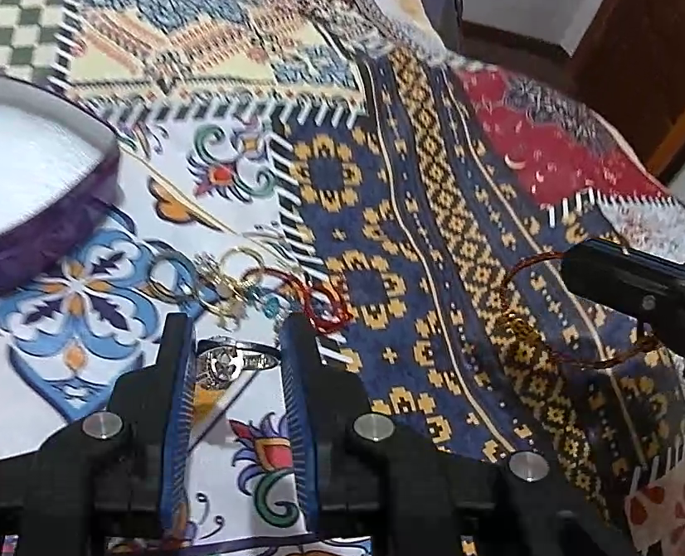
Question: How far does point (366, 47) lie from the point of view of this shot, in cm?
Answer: That's 33.3 cm.

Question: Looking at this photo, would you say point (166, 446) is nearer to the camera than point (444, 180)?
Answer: Yes

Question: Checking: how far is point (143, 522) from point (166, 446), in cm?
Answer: Around 1.4 cm.

